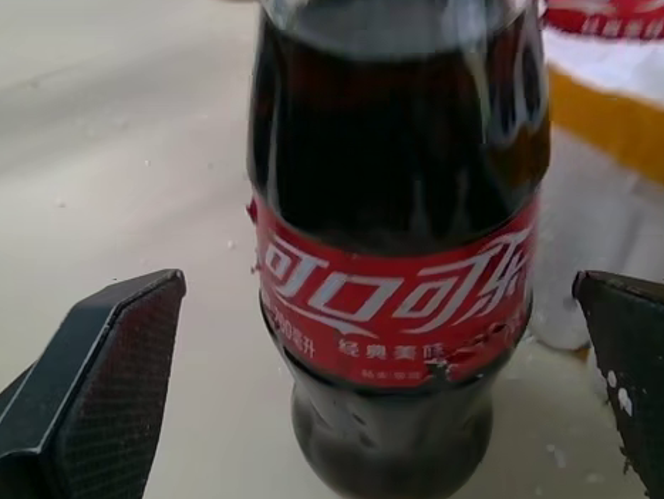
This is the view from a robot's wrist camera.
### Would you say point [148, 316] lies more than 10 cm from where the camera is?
nope

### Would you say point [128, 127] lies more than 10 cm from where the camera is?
yep

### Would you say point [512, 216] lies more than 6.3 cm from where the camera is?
yep

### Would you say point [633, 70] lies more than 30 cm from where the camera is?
nope

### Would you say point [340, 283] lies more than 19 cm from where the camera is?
nope

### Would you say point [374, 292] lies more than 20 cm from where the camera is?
nope

